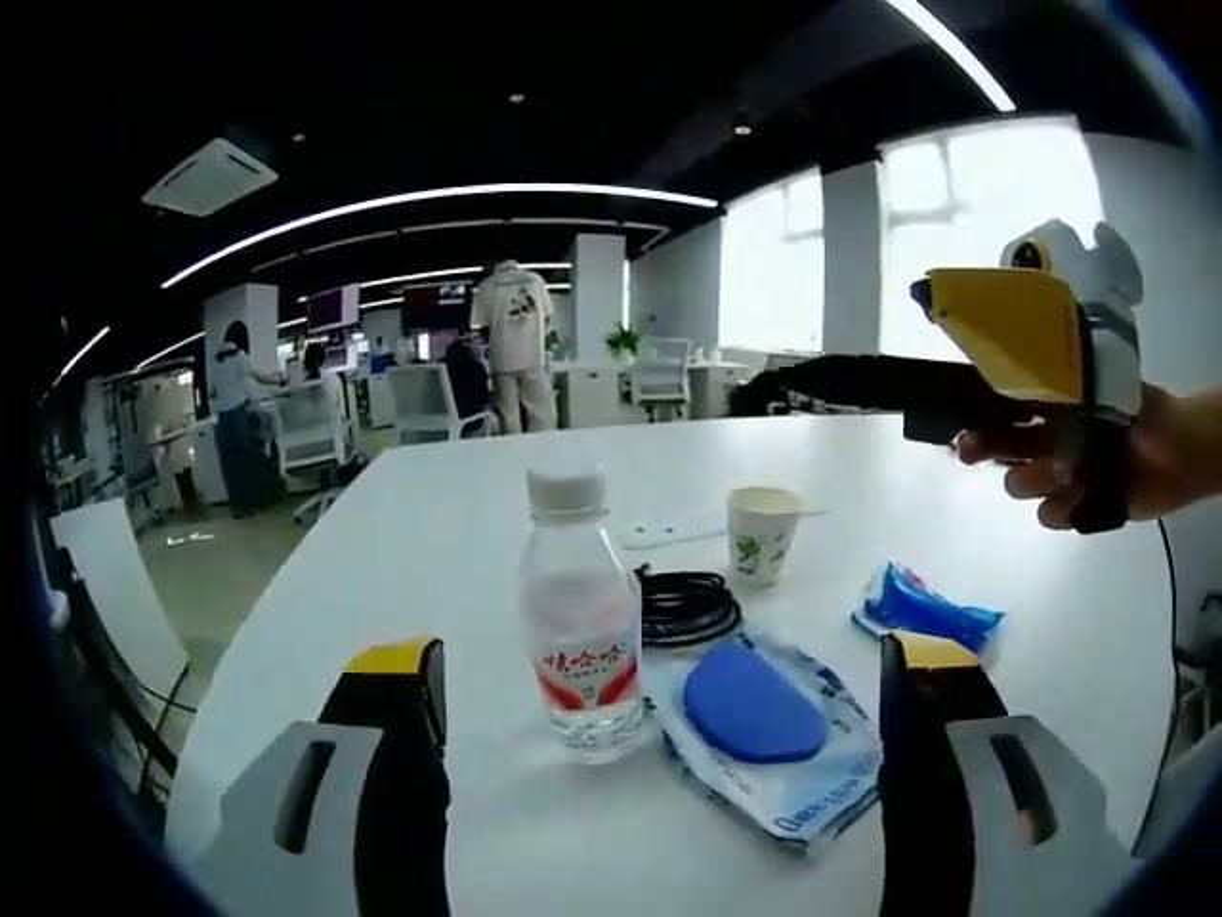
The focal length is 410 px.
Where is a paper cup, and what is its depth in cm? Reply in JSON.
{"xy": [764, 532], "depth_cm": 34.9}
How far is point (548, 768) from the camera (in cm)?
18.4
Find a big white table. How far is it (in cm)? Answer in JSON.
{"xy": [440, 574], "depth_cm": 37.3}
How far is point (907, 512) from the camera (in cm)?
52.3
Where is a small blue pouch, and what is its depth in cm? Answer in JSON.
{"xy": [925, 606], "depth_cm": 27.7}
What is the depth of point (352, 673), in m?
0.07
